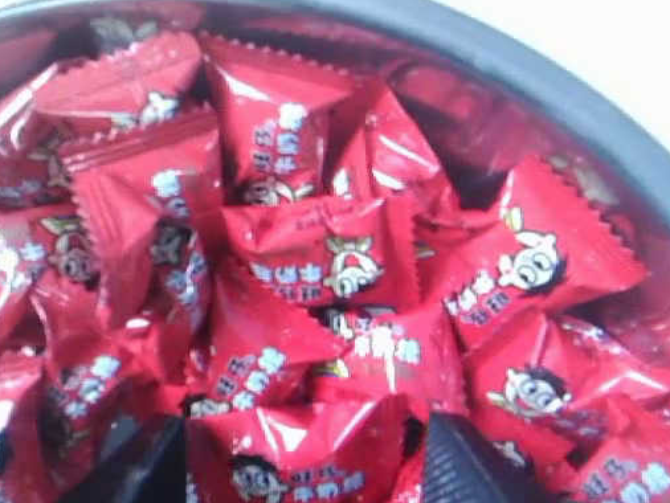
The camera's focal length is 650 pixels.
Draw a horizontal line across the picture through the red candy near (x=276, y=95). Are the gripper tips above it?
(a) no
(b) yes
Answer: (a)
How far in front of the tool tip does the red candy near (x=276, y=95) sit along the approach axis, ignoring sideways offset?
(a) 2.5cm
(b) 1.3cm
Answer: (a)
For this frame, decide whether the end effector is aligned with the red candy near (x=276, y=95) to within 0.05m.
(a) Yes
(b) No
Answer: (b)
